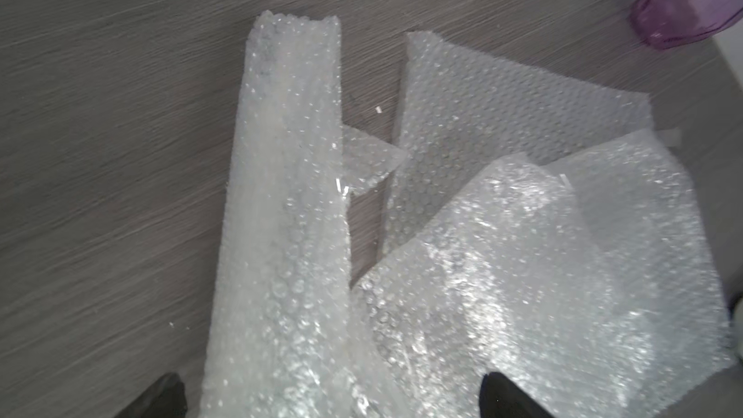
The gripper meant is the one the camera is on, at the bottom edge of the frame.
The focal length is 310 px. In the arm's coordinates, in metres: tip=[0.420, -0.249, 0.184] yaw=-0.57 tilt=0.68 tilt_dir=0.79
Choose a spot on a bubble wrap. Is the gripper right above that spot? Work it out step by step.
Bubble wrap: pixel (274, 405)
Going straight down, the gripper lands at: (304, 344)
Error right in the image ≈ -0.016 m
Error up in the image ≈ -0.027 m
Image right, in the arm's axes = (cos(yaw), sin(yaw)) = (cos(-0.57), sin(-0.57)) = (0.842, -0.540)
Image up, in the arm's axes = (-sin(yaw), cos(yaw)) = (0.540, 0.842)
Move = error right * image right + error up * image up = -0.016 * (0.842, -0.540) + (-0.027) * (0.540, 0.842) = (-0.028, -0.014) m
Target = tip + move = (0.420, -0.249) + (-0.028, -0.014) = (0.392, -0.263) m
Distance to move = sqrt((-0.028)^2 + (-0.014)^2) = 0.031 m
Lined up (within 0.02 m)? 0.031 >= 0.02, so no
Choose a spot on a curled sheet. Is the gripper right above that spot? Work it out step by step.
Curled sheet: pixel (372, 156)
Going straight down, the gripper lands at: (304, 344)
Error right in the image ≈ 0.051 m
Error up in the image ≈ 0.116 m
Image right, in the arm's axes = (cos(yaw), sin(yaw)) = (cos(-0.57), sin(-0.57)) = (0.842, -0.540)
Image up, in the arm's axes = (-sin(yaw), cos(yaw)) = (0.540, 0.842)
Move = error right * image right + error up * image up = 0.051 * (0.842, -0.540) + 0.116 * (0.540, 0.842) = (0.106, 0.070) m
Target = tip + move = (0.420, -0.249) + (0.106, 0.070) = (0.526, -0.179) m
Distance to move = sqrt(0.106^2 + 0.070^2) = 0.127 m
Lined up (within 0.02 m)? 0.127 >= 0.02, so no
